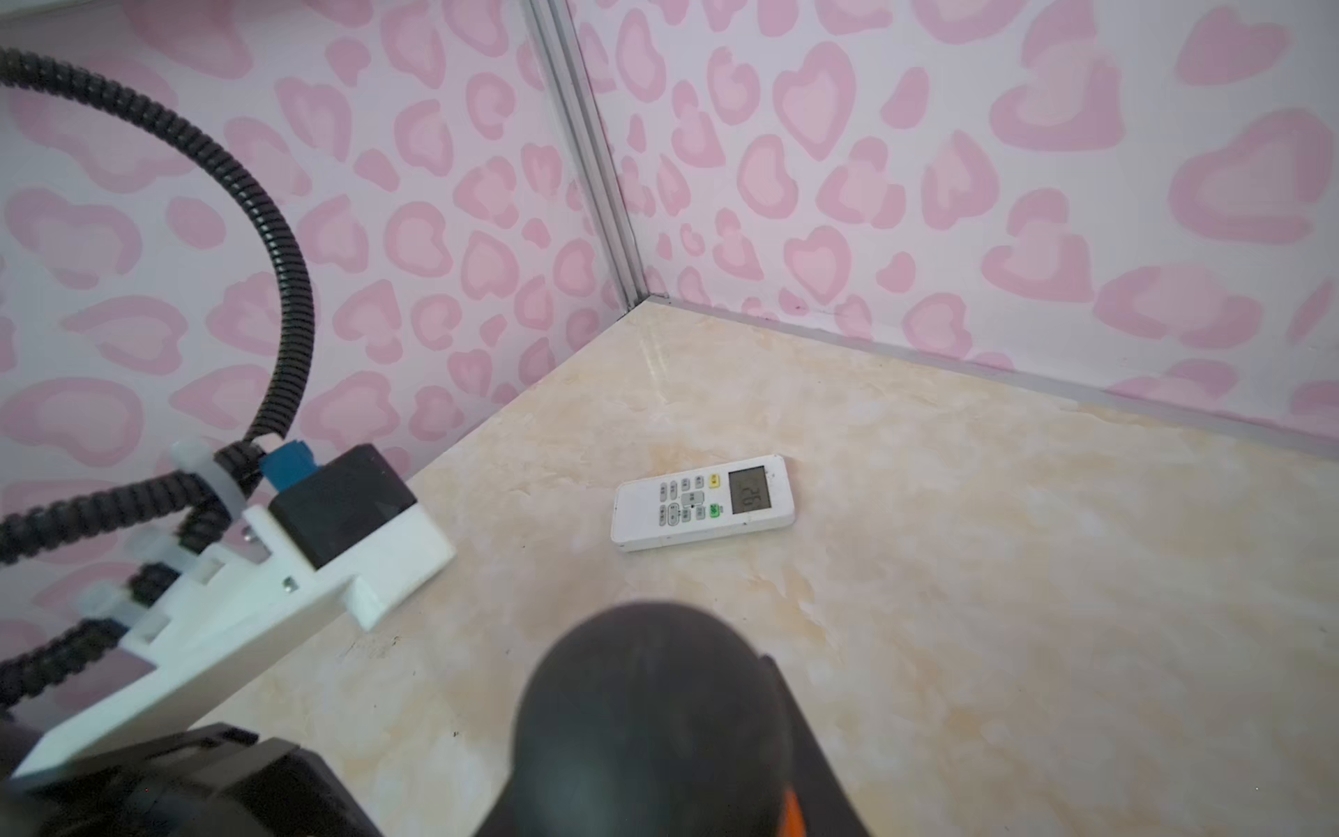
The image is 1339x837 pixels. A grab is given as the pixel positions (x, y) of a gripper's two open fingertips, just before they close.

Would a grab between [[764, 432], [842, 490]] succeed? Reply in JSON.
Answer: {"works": false, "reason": "misses"}

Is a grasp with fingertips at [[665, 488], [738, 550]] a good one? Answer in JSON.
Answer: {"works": false, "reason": "finger_hits_object"}

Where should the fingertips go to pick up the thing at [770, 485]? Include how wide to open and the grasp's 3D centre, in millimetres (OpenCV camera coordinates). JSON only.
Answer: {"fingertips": [[689, 564], [698, 465]], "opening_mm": 86, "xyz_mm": [22, 62, 348]}

